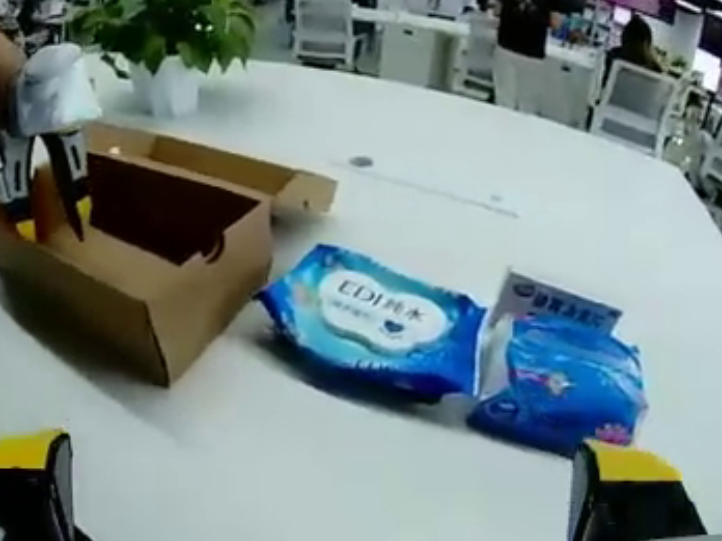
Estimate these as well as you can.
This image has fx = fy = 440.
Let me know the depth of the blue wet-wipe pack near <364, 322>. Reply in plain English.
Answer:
In camera coordinates, the blue wet-wipe pack near <364, 322> has a depth of 33.4 centimetres.
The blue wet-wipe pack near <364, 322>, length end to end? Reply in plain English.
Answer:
Judging from the image, the blue wet-wipe pack near <364, 322> is about 17.0 centimetres long.
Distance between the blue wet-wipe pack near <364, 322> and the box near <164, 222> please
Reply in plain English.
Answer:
The blue wet-wipe pack near <364, 322> and the box near <164, 222> sit about 23.7 centimetres from each other.
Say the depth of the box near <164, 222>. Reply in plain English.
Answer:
The camera is separated from the box near <164, 222> by 44.0 centimetres.
